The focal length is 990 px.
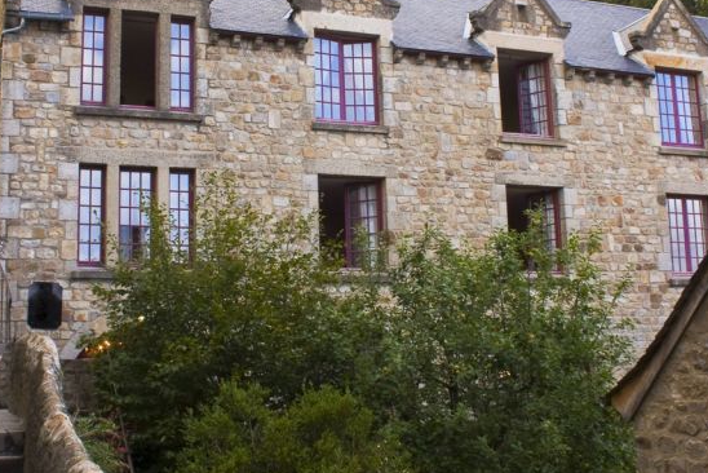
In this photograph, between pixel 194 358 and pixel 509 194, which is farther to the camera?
pixel 509 194

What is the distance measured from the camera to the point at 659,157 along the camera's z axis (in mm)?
18189

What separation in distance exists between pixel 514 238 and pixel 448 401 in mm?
2402

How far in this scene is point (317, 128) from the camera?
15.7 m

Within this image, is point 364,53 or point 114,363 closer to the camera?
point 114,363

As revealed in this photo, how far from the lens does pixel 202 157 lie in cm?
1488

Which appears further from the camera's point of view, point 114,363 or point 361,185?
point 361,185

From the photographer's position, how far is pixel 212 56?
50.0 ft

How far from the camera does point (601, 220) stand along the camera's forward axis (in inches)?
689

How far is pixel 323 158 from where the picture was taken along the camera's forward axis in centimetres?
1567

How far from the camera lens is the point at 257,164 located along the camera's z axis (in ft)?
50.1

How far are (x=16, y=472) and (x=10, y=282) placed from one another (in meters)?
5.59

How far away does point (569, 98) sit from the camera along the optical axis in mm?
17704

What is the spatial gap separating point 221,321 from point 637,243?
9.44 meters

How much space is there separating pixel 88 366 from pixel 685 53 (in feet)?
41.7

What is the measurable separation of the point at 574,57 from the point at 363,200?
16.5 feet

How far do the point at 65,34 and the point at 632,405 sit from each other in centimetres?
1008

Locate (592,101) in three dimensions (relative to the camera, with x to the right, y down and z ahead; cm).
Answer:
(424, -241, 1791)

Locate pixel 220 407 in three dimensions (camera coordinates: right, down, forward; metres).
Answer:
(-1.29, 1.64, 9.57)

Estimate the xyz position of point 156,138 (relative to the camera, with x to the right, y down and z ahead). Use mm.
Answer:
(-2952, -1460, 14680)

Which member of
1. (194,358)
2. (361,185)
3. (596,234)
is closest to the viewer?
(194,358)

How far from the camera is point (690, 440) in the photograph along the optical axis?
7452 millimetres

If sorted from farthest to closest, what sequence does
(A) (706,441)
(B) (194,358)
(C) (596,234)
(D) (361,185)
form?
(D) (361,185) → (C) (596,234) → (B) (194,358) → (A) (706,441)
